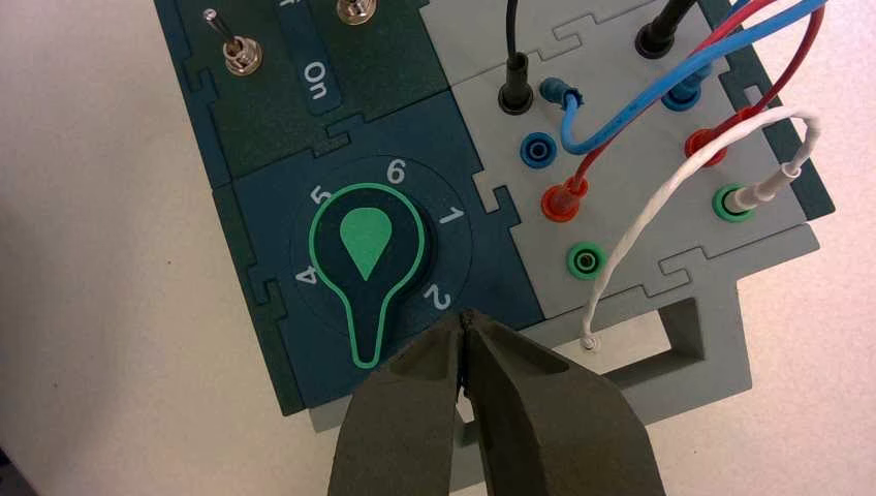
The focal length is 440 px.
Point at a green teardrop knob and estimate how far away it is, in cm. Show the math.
Pixel: (368, 265)
Opposite edges: (331, 289), (424, 250)
Span in pixels = sqrt((424 - 331)^2 + (289 - 250)^2) = 101 px
Actual span: about 3.5 cm
Depth = focal length * actual span / span in pixels = 440 * 3.5 / 101 = 15.2 cm
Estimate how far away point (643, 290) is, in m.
0.160
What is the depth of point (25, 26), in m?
0.311
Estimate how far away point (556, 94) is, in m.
0.140
